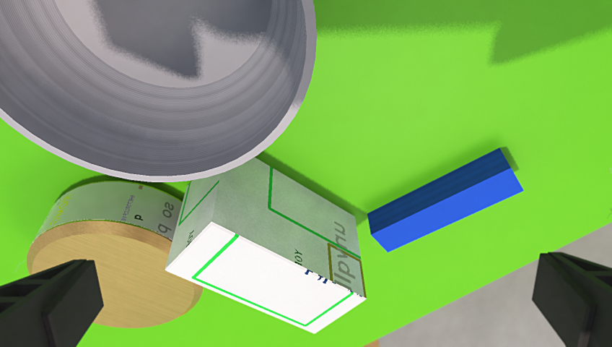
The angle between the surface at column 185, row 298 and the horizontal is 0°.
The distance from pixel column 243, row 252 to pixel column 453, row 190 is 10.6 centimetres.
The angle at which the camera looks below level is 50°.
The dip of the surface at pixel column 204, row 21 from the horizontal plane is 0°.
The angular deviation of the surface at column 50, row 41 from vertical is 26°.
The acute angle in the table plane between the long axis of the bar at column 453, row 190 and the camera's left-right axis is 36°.
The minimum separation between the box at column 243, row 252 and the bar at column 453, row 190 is 0.7 centimetres.
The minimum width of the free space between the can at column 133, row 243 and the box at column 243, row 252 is 0.7 centimetres.
